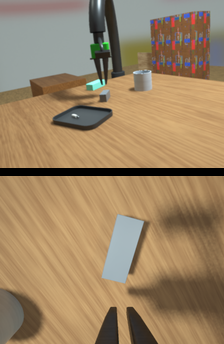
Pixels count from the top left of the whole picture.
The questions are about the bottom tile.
Is pixel (28,313) out past 9.6 centimeters from the camera? Yes or no?
=> Yes
Is it the case that pixel (76,334) is closer to the camera than the block seen at (122,248)? Yes or no?
=> No
Pixel (34,314) vs pixel (223,207): is the first one farther from the camera? Yes or no?
=> Yes
Where along the depth axis is pixel (95,239), counting from the camera? Measure in cm. A rough figure will do. Leave out the unit.
=> 17
Give the depth of pixel (64,294) relative to the camera. Measure in cm. A rough figure will do. Leave out the unit.
=> 19
Depth estimate for pixel (35,234), please. Measure in cm. A rough figure will do. Leave out the unit.
=> 17
